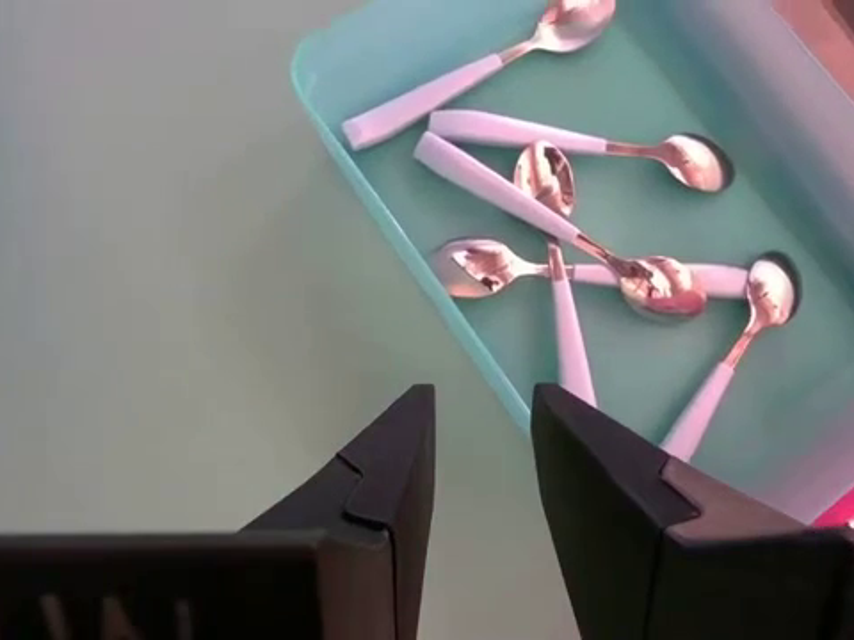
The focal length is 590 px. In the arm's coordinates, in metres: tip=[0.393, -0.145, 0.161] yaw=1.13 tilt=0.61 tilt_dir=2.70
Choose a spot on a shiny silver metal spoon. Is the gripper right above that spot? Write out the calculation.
Shiny silver metal spoon: at (573, 27)
Where the gripper would land: (465, 451)
Error right in the picture ≈ 0.055 m
Error up in the picture ≈ 0.206 m
Picture right, in the arm's axes = (cos(yaw), sin(yaw)) = (cos(1.13), sin(1.13)) = (0.427, 0.904)
Picture up, in the arm's axes = (-sin(yaw), cos(yaw)) = (-0.904, 0.427)
Move = error right * picture right + error up * picture up = 0.055 * (0.427, 0.904) + 0.206 * (-0.904, 0.427) = (-0.163, 0.138) m
Target = tip + move = (0.393, -0.145) + (-0.163, 0.138) = (0.230, -0.007) m
Length of the move = sqrt((-0.163)^2 + 0.138^2) = 0.214 m
Lined up (within 0.02 m)? 0.214 >= 0.02, so no
